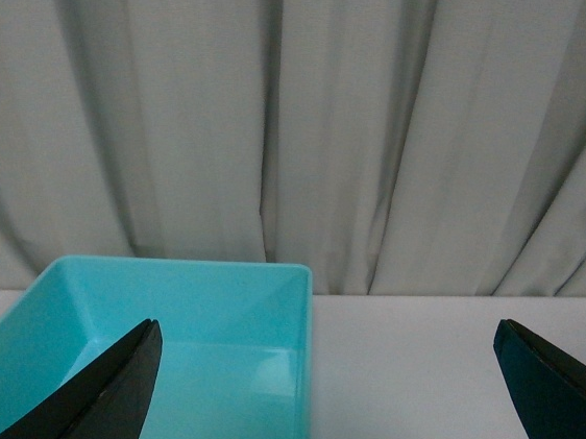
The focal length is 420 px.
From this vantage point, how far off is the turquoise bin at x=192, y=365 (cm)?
40.6 centimetres
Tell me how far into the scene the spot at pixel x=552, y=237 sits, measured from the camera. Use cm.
45.1 centimetres
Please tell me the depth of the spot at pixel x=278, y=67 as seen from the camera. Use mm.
356 millimetres
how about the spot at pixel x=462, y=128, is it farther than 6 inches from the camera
yes
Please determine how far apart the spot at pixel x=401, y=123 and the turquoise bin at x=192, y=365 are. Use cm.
30.9 centimetres
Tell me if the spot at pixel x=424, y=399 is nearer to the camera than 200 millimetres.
no
